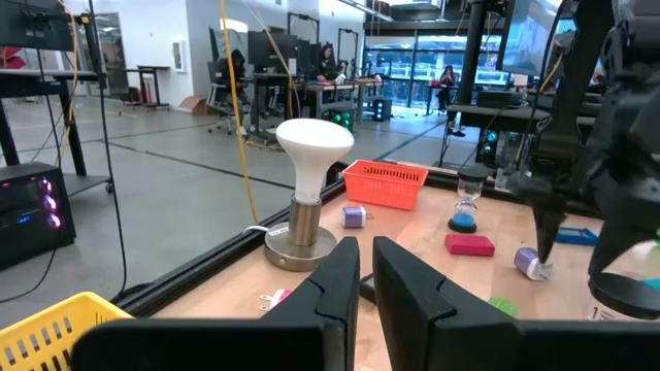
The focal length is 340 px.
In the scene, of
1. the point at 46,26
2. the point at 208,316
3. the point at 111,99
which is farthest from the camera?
the point at 111,99

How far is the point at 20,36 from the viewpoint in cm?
202.8

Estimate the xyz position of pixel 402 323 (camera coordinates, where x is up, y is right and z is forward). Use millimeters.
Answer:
(-30, 16, 76)

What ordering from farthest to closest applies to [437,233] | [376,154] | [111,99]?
1. [111,99]
2. [376,154]
3. [437,233]

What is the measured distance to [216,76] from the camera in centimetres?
465.5

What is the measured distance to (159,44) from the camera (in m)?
5.44

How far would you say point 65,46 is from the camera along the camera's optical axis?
2233mm

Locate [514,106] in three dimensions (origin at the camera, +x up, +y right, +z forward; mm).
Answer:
(258, 564, 1033)

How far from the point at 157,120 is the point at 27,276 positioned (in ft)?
13.26

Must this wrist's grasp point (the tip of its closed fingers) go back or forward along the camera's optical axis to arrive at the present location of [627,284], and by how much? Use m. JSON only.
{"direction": "forward", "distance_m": 0.141}

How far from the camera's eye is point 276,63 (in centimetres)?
398.1

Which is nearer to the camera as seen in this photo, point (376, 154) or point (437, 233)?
point (437, 233)

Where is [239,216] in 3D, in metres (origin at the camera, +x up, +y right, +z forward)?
(-0.191, -0.649, 2.338)

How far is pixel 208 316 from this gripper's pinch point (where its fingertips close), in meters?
0.29

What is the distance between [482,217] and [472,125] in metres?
0.60

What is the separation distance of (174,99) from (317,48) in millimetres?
2903

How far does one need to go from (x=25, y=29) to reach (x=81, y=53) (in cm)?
30.4

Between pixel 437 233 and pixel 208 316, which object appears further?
pixel 437 233

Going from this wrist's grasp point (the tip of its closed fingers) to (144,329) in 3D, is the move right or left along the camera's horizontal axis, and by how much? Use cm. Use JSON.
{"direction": "left", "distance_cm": 3.0}

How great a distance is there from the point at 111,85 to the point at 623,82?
23.214 ft

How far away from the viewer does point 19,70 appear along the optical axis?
2.16 m

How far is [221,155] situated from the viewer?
3783 millimetres

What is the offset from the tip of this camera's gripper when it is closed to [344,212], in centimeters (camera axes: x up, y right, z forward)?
(-1.8, 1.0, 42.3)

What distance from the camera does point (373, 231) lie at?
1.764 ft

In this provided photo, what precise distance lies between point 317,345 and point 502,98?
1.18 m

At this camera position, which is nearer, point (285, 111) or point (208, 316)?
point (208, 316)

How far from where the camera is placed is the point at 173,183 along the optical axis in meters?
2.87
